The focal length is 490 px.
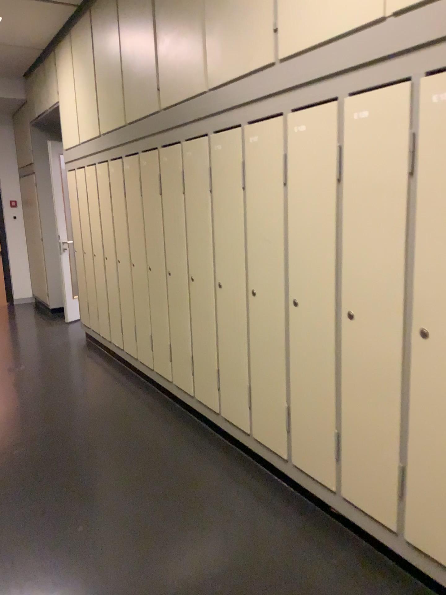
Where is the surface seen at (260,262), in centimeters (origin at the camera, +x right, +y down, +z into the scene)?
(18, -13, 234)

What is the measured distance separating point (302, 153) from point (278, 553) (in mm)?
1615

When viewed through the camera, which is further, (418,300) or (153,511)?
(153,511)

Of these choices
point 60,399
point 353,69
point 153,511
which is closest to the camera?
point 353,69

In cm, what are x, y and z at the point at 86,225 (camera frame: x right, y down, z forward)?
(-135, -65, 488)

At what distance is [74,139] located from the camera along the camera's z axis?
186 inches

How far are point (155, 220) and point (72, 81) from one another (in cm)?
209

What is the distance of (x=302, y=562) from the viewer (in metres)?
1.92

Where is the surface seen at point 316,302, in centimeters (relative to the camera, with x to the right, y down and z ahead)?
(39, 5, 205)

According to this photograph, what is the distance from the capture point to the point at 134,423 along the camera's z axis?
10.5 ft

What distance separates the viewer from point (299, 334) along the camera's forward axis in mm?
2160

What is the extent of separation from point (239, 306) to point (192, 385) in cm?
86

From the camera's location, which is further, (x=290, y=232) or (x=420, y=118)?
(x=290, y=232)

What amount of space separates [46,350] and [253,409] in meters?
2.97

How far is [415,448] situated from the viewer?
5.54 ft

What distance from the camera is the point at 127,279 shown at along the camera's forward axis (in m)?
3.95

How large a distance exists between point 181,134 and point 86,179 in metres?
2.08

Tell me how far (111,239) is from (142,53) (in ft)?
5.09

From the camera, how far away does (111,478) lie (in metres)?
2.55

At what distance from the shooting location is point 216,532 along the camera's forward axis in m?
2.10

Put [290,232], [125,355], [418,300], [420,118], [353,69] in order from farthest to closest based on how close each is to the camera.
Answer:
[125,355], [290,232], [353,69], [418,300], [420,118]

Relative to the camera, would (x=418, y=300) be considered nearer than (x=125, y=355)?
Yes

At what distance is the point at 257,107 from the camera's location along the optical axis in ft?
7.27
